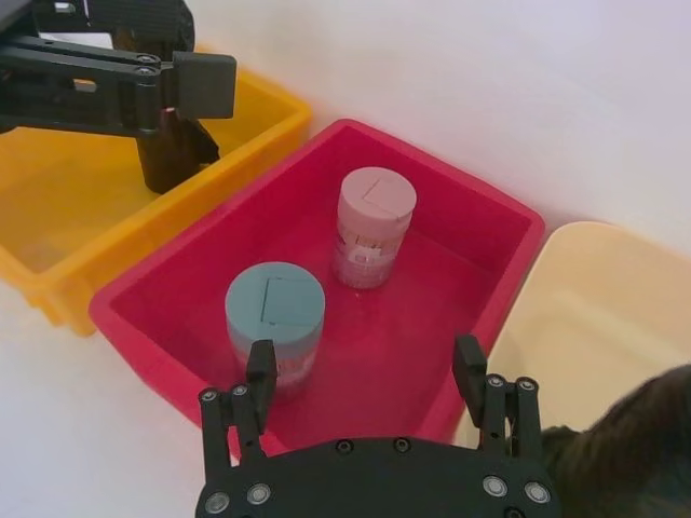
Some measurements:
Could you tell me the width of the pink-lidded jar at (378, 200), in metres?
0.044 meters

